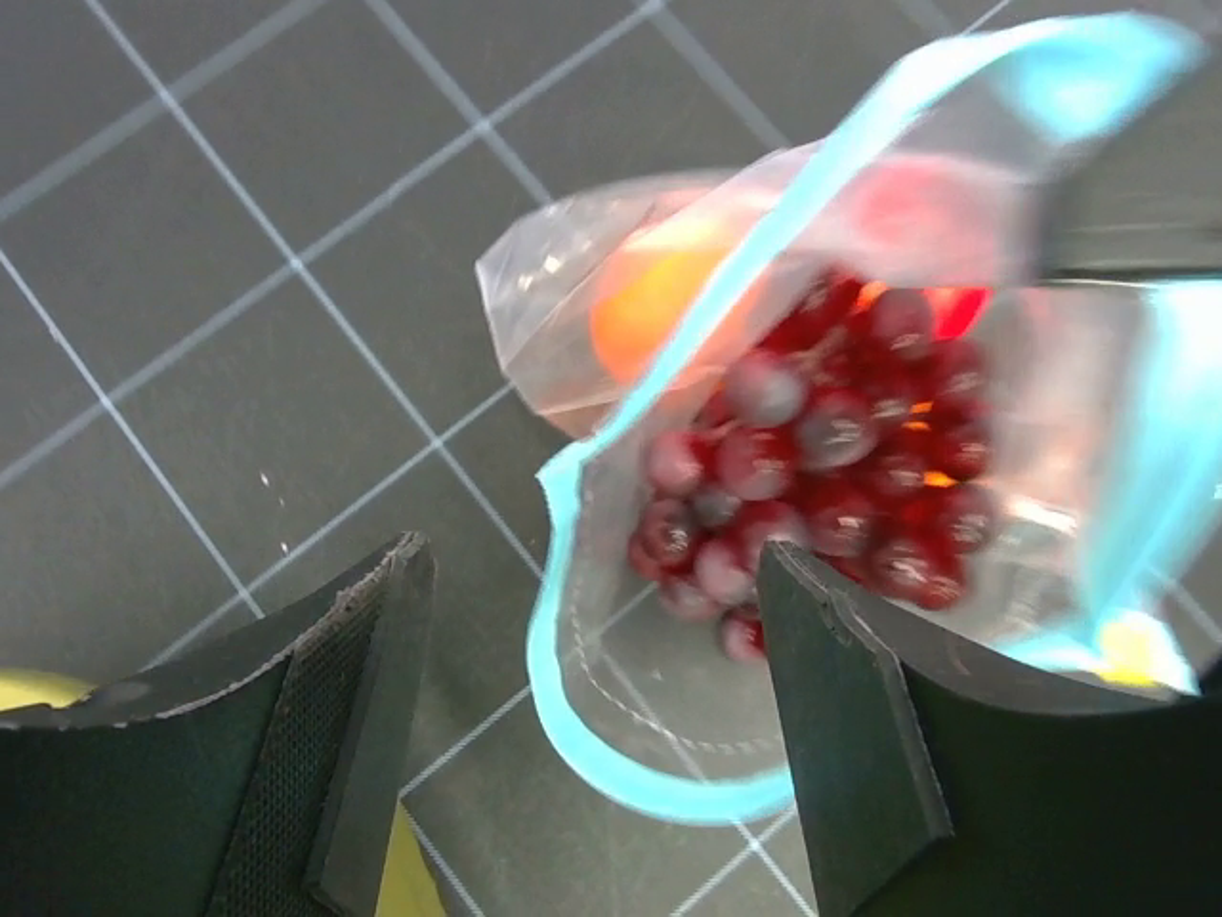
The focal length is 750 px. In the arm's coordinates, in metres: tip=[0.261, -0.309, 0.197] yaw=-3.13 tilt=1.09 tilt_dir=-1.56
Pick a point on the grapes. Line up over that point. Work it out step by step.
Grapes: pixel (821, 478)
Where the gripper would land: (599, 592)
Error right in the picture ≈ 0.063 m
Error up in the picture ≈ 0.026 m
Picture right, in the arm's axes = (cos(yaw), sin(yaw)) = (cos(-3.13), sin(-3.13)) = (-1.000, -0.012)
Picture up, in the arm's axes = (-sin(yaw), cos(yaw)) = (0.012, -1.000)
Move = error right * picture right + error up * picture up = 0.063 * (-1.000, -0.012) + 0.026 * (0.012, -1.000) = (-0.063, -0.027) m
Target = tip + move = (0.261, -0.309) + (-0.063, -0.027) = (0.198, -0.336) m
Length of the move = sqrt((-0.063)^2 + (-0.027)^2) = 0.069 m
Lined up to begin with (within 0.02 m)? 0.069 >= 0.02, so no
